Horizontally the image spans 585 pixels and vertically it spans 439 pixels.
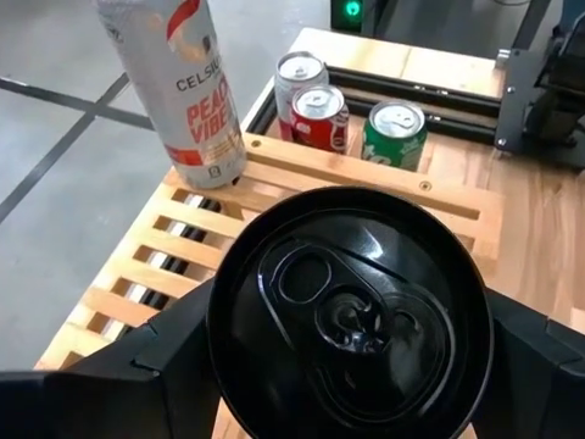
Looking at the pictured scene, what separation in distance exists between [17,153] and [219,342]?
2145 millimetres

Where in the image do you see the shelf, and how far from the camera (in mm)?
(273, 165), 327 mm

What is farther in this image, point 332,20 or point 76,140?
point 332,20

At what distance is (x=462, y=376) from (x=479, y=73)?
0.639m

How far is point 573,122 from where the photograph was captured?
0.460m

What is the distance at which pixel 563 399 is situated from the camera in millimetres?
59

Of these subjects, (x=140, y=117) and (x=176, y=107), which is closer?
(x=176, y=107)

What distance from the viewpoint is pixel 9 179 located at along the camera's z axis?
1717 millimetres

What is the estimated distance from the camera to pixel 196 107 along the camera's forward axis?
0.779ft

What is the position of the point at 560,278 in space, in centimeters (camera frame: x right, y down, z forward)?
(29.3, 6.5, 42.2)

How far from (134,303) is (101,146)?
172.1 centimetres

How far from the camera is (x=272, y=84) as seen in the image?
1.996 ft

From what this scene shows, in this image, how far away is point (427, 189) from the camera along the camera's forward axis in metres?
0.299

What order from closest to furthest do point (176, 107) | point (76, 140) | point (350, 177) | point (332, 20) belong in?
point (176, 107), point (350, 177), point (76, 140), point (332, 20)

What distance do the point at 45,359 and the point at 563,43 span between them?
53.0 centimetres

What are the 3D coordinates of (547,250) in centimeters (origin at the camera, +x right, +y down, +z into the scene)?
(29.2, 3.6, 44.2)

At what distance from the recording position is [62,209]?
159.8 centimetres

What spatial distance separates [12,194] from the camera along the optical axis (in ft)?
5.478
